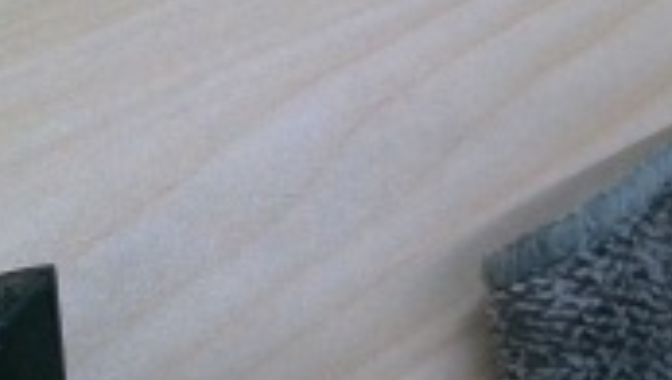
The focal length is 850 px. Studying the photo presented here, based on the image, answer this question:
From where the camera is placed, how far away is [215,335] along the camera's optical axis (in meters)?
0.122

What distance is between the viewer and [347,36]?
151 millimetres

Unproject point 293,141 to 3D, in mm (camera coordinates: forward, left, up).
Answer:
(139, 7, 8)

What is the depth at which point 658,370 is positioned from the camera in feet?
0.353

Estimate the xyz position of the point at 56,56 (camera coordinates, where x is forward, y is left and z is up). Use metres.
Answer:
(0.142, 0.046, 0.022)

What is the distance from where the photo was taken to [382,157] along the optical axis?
140 millimetres

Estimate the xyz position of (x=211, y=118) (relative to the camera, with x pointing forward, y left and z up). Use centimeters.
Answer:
(13.9, 2.0, 1.1)

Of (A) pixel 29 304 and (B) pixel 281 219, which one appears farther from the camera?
(B) pixel 281 219

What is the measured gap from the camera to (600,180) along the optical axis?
0.143 meters

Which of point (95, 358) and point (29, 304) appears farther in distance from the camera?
point (95, 358)

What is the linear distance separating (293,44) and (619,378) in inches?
3.09

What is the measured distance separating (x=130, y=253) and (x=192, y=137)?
0.074ft

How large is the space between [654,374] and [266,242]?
0.059m

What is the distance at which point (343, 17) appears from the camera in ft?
0.503

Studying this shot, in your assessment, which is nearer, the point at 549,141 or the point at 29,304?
the point at 29,304

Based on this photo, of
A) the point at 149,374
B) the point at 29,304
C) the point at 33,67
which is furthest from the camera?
the point at 33,67

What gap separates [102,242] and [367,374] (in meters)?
0.044

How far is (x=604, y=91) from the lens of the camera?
0.502ft

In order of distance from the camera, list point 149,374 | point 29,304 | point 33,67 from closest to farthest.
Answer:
point 29,304 → point 149,374 → point 33,67

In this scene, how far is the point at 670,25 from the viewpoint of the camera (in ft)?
0.533

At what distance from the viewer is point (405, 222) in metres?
0.135

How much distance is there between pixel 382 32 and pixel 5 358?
9.4 centimetres

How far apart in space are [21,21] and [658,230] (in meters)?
0.107
